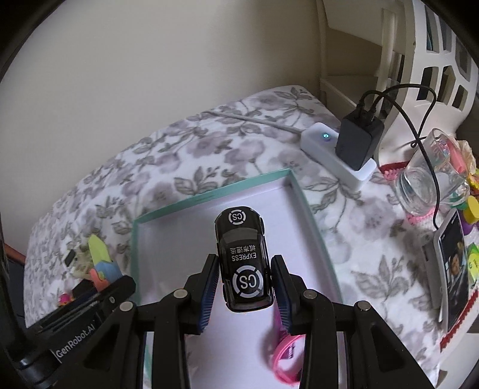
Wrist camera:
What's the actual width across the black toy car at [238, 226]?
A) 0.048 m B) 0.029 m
B
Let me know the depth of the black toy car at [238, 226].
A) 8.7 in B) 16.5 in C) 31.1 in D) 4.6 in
D
